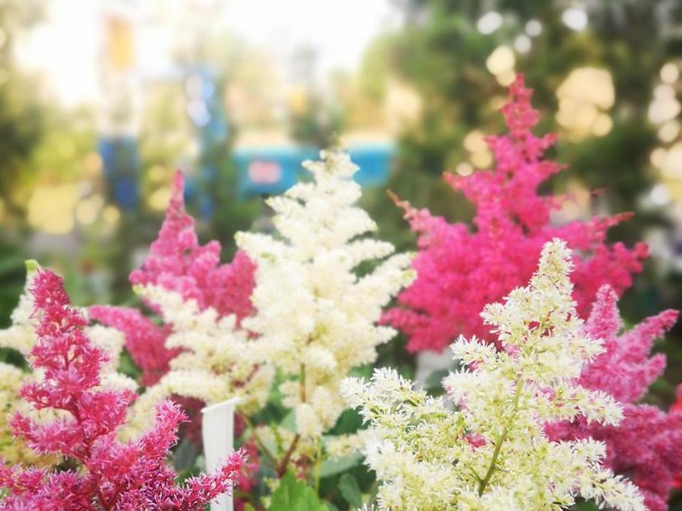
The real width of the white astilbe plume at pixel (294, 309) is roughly 13.8 cm.
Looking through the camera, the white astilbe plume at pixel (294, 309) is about 64.8 cm away.
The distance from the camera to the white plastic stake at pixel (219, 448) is 62.0 cm.
